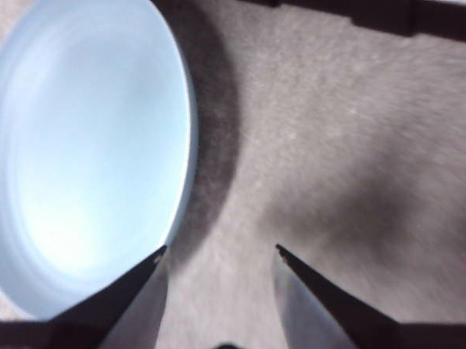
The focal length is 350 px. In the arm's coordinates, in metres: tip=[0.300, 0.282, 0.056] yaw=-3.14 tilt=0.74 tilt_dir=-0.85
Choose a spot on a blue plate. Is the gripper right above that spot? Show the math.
Blue plate: pixel (83, 148)
Spot straight below the gripper: (271, 265)
Error right in the picture ≈ -0.126 m
Error up in the picture ≈ 0.069 m
Picture right, in the arm's axes = (cos(yaw), sin(yaw)) = (cos(-3.14), sin(-3.14)) = (-1.000, -0.002)
Picture up, in the arm's axes = (-sin(yaw), cos(yaw)) = (0.002, -1.000)
Move = error right × picture right + error up × picture up = -0.126 × (-1.000, -0.002) + 0.069 × (0.002, -1.000) = (0.126, -0.069) m
Goal = tip + move = (0.300, 0.282) + (0.126, -0.069) = (0.426, 0.213) m
Length of the move = √(0.126² + (-0.069)²) = 0.144 m
Lined up (within 0.02 m)? 0.144 ≥ 0.02, so no
